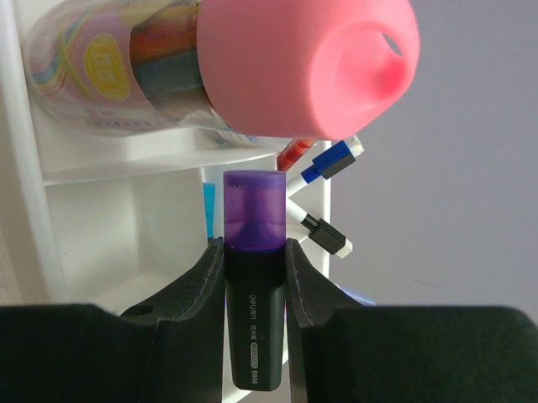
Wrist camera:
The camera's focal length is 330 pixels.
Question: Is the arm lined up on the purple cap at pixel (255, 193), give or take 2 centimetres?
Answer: No.

